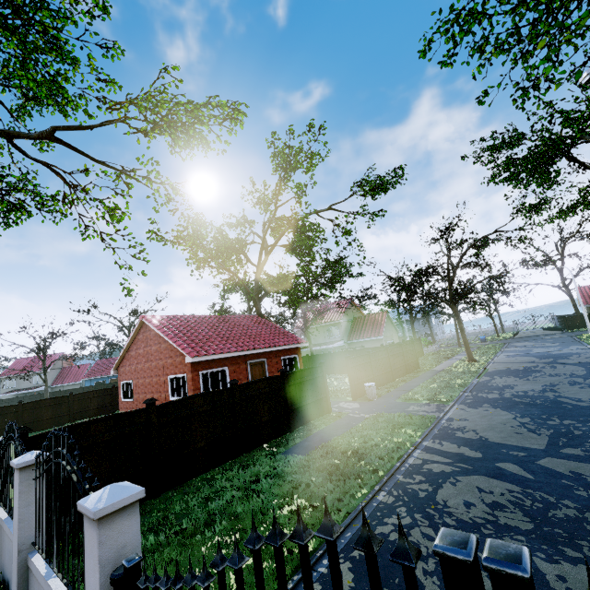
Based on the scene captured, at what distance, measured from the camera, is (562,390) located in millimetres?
13203

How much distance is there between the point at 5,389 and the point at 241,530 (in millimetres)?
72519

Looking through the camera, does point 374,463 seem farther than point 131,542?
Yes

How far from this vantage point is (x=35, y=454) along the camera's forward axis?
4.81m

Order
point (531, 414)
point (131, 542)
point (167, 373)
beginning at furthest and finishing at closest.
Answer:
1. point (167, 373)
2. point (531, 414)
3. point (131, 542)

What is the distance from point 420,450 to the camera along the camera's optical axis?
906 cm

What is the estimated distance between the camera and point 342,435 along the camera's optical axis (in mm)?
10961

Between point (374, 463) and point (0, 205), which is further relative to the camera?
point (0, 205)

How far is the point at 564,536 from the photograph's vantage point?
4.74m

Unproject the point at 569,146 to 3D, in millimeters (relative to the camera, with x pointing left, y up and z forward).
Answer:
(-28835, 15653, 31016)

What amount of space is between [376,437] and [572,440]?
538 cm

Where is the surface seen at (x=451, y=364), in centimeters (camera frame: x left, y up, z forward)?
(-1411, -629, 2664)

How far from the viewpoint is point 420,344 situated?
37.8m

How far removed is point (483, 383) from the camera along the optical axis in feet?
57.0

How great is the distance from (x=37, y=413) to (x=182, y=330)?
51.4 feet

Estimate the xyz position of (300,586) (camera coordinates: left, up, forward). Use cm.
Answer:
(-8, -452, 457)

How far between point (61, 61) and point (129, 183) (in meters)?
8.44

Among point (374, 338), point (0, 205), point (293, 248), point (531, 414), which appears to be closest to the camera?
point (531, 414)

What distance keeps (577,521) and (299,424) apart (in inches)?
367

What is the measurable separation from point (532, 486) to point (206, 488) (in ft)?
25.4

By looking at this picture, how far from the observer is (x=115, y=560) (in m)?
2.59

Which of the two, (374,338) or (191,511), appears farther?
(374,338)

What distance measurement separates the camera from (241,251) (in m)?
36.9
